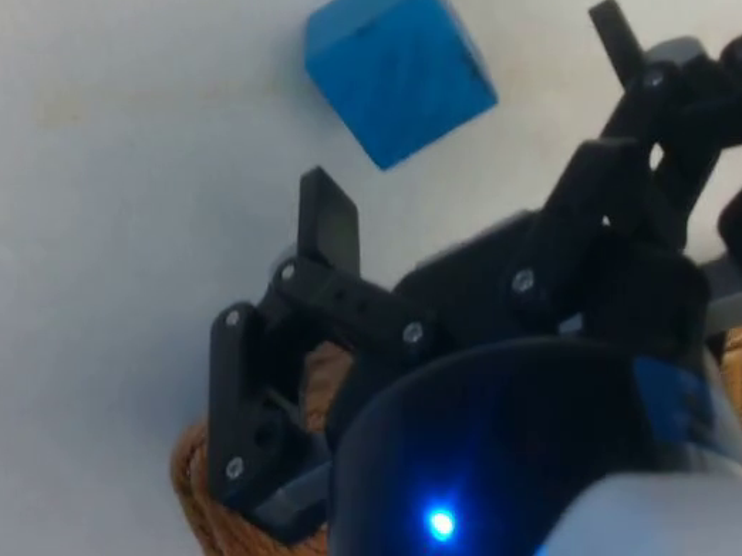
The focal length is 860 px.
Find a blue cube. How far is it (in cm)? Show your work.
Location: (391, 57)
Opposite edges: (329, 101), (459, 23)
Apparent span = sqrt((459 - 329)**2 + (101 - 23)**2) = 152 px
Physical span ~ 4.9 cm
Depth = focal length * physical span / apparent span = 860 * 4.9 / 152 = 27.7 cm
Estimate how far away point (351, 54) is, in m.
0.280
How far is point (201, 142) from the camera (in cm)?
35.1
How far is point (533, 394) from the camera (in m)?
0.116
